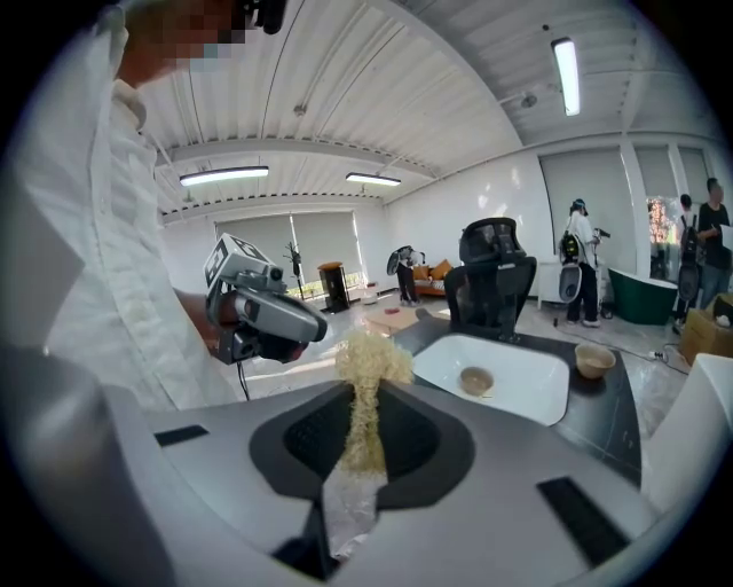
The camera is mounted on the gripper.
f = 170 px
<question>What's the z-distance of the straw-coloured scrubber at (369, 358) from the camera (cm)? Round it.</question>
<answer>10</answer>
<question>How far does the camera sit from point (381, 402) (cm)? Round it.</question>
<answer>10</answer>
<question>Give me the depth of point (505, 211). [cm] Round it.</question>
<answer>254</answer>
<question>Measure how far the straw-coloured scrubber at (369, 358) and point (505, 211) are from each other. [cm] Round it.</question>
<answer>388</answer>
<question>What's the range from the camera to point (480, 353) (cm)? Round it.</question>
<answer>54</answer>
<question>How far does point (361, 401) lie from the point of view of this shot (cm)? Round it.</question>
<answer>10</answer>
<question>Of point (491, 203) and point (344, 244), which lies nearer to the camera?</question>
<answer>point (491, 203)</answer>
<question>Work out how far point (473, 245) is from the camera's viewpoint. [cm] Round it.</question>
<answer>68</answer>
